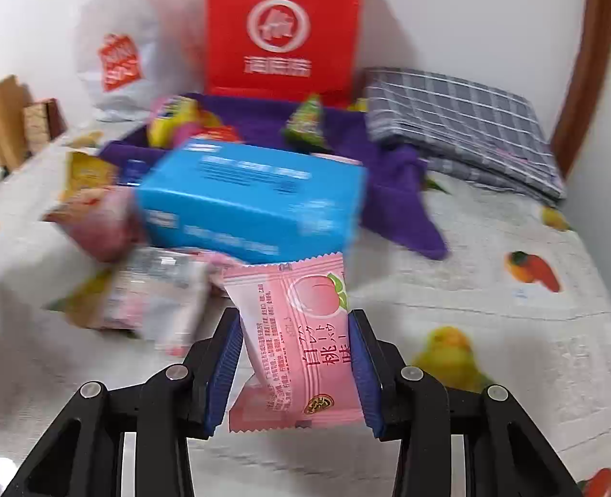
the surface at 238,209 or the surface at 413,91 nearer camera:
the surface at 238,209
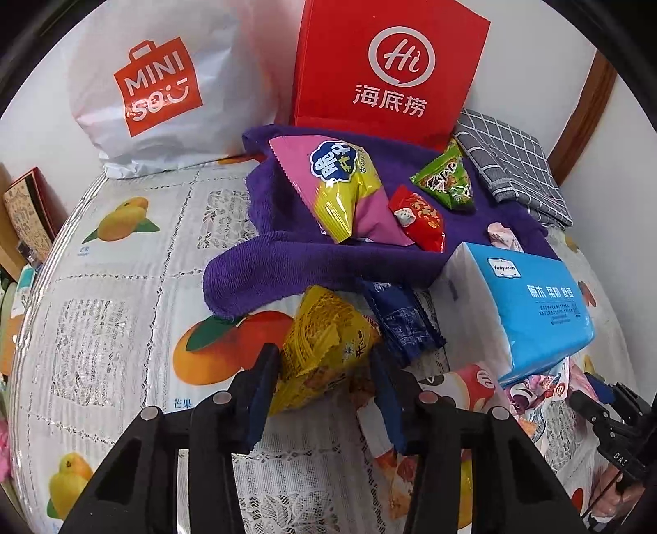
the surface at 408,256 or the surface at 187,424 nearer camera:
the surface at 187,424
